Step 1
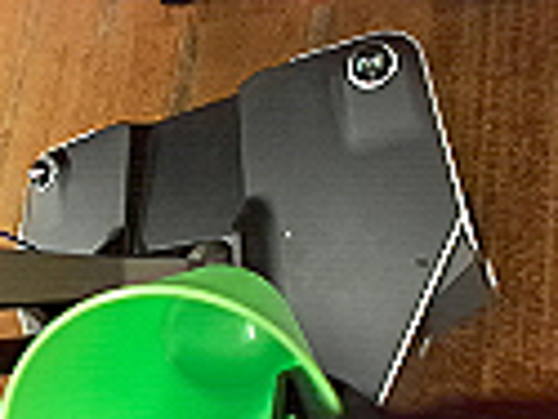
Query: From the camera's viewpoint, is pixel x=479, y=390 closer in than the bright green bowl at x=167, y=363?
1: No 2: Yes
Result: 1
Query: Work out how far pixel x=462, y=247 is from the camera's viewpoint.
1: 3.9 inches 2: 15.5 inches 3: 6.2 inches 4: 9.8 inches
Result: 2
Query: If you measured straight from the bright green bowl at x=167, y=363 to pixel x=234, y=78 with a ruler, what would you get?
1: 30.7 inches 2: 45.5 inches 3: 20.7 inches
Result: 1
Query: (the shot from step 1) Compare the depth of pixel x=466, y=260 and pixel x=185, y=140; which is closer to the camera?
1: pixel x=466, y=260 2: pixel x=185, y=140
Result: 1
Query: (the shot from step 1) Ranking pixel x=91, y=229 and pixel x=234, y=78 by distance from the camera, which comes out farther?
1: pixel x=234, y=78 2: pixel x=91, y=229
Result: 1
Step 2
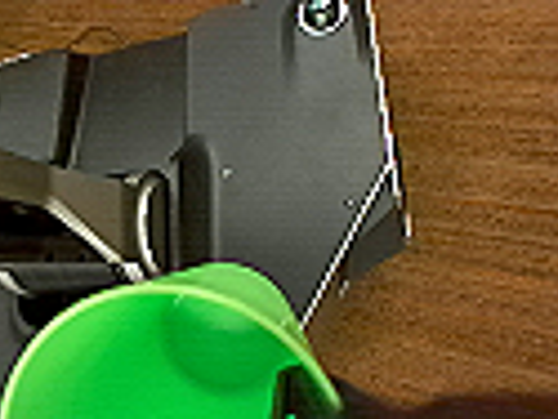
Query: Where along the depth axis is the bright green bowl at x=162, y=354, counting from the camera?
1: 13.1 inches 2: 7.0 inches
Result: 2
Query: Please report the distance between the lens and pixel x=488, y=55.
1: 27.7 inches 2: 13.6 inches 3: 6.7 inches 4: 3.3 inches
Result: 1
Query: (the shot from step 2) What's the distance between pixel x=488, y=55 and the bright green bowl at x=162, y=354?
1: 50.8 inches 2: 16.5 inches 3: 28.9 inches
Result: 3
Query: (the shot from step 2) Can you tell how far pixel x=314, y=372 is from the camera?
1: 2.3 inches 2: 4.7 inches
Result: 2
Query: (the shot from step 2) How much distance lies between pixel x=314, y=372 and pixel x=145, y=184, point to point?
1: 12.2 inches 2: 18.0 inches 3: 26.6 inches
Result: 1
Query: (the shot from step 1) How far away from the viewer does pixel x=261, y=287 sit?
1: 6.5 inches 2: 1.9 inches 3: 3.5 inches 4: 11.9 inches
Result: 1
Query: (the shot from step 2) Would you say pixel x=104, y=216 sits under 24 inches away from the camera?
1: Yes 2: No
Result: 1
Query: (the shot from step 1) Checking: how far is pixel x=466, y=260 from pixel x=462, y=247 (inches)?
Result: 0.5 inches
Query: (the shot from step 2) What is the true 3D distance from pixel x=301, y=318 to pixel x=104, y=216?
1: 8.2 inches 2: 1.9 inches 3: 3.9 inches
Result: 1
